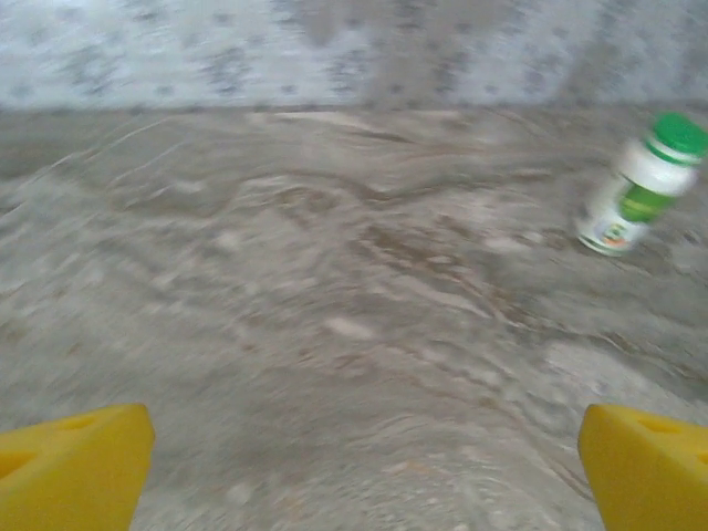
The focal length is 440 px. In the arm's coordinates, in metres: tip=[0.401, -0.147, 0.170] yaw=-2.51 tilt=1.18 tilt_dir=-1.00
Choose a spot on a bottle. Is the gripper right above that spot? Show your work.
Bottle: at (642, 183)
Going straight down, the gripper lands: below the picture
Gap right in the picture ≈ 0.214 m
Gap up in the picture ≈ 0.218 m
Picture right, in the arm's axes = (cos(yaw), sin(yaw)) = (cos(-2.51), sin(-2.51)) = (-0.807, -0.590)
Picture up, in the arm's axes = (-sin(yaw), cos(yaw)) = (0.590, -0.807)
Move = gap right × picture right + gap up × picture up = 0.214 × (-0.807, -0.590) + 0.218 × (0.590, -0.807) = (-0.044, -0.302) m
Goal = tip + move = (0.401, -0.147) + (-0.044, -0.302) = (0.357, -0.449) m
Distance to move = √((-0.044)² + (-0.302)²) = 0.305 m
Lined up (within 0.02 m)? 0.305 ≥ 0.02, so no
